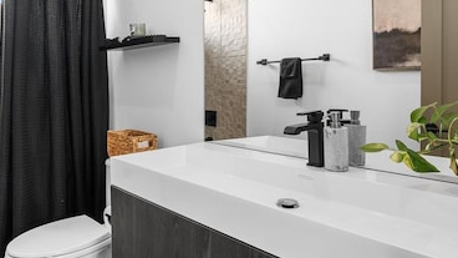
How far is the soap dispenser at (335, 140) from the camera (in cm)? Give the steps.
Edge pixels: (335, 109), (336, 171)
Actual size ≈ 19.1 cm
Size in the image = √((336 - 335)² + (171 - 109)²) = 62 px
Focal length ≈ 360 px
Distance from the camera = focal length × actual size / size in the image = 360 × 19.1 / 62 = 110.9 cm
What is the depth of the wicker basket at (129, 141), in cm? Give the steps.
Edge pixels: (106, 144), (157, 139)
Actual size ≈ 28.4 cm
Size in the image = √((157 - 106)² + (144 - 139)²) = 51 px
Distance from the camera = focal length × actual size / size in the image = 360 × 28.4 / 51 = 200.5 cm
